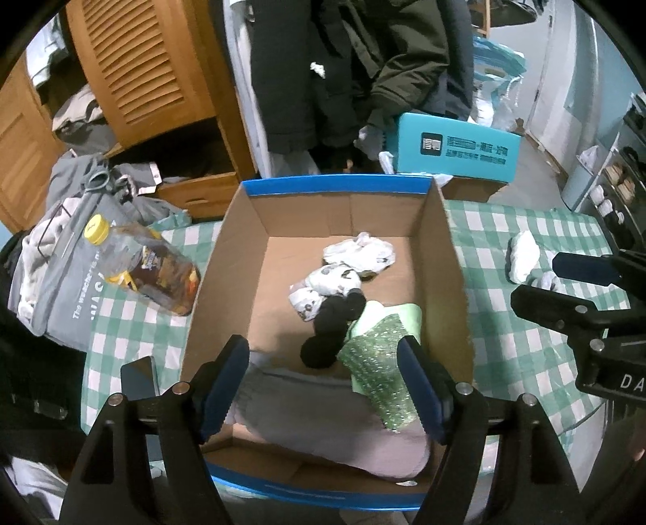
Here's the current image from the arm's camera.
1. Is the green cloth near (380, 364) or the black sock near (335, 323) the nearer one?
the green cloth
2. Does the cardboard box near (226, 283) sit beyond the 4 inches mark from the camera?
yes
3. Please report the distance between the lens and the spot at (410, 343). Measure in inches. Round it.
4 inches
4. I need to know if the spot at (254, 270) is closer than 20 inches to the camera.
yes
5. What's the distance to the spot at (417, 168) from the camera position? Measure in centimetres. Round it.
48 centimetres
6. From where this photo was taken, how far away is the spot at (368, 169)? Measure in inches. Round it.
29 inches
